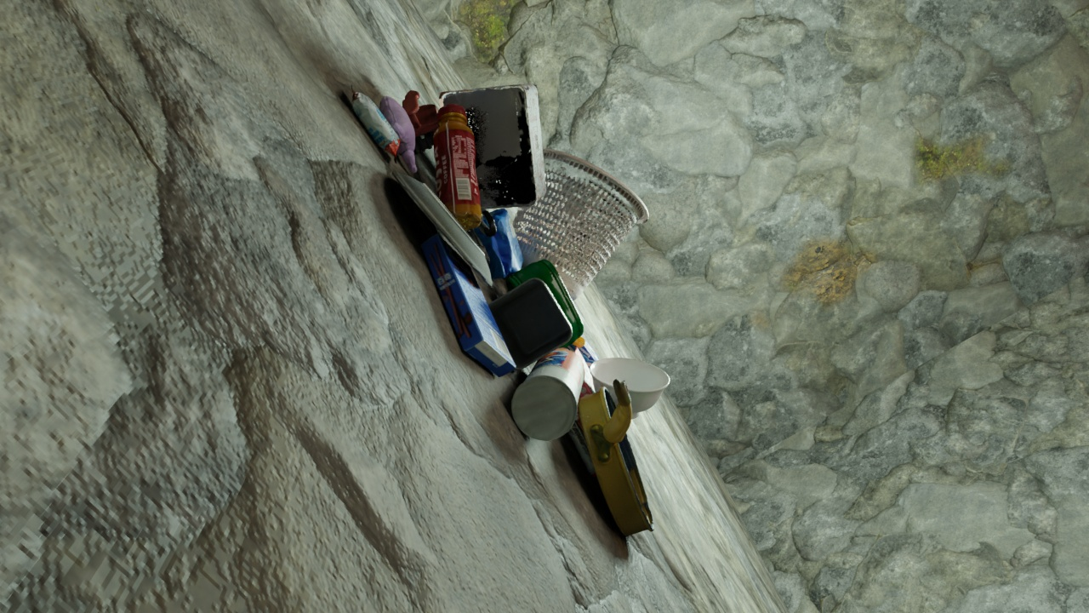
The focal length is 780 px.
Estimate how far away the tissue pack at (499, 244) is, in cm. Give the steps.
Edge pixels: (484, 211), (509, 275)
True size across the view ≈ 10.4 cm
Size in pixels = √((509 - 484)² + (275 - 211)²) = 69 px
Depth = focal length · true size / size in pixels = 780 · 10.4 / 69 = 117.6 cm
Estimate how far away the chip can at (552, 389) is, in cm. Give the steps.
Edge pixels: (555, 350), (555, 439)
True size across the view ≈ 10.7 cm
Size in pixels = 439 - 350 = 89 px
Depth = focal length · true size / size in pixels = 780 · 10.7 / 89 = 93.8 cm
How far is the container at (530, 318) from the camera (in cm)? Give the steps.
Edge pixels: (508, 291), (544, 356)
True size across the view ≈ 9.5 cm
Size in pixels = √((544 - 508)² + (356 - 291)²) = 74 px
Depth = focal length · true size / size in pixels = 780 · 9.5 / 74 = 100.1 cm
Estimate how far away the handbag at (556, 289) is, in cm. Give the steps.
Edge pixels: (516, 271), (582, 335)
True size across the view ≈ 13.2 cm
Size in pixels = √((582 - 516)² + (335 - 271)²) = 92 px
Depth = focal length · true size / size in pixels = 780 · 13.2 / 92 = 111.9 cm
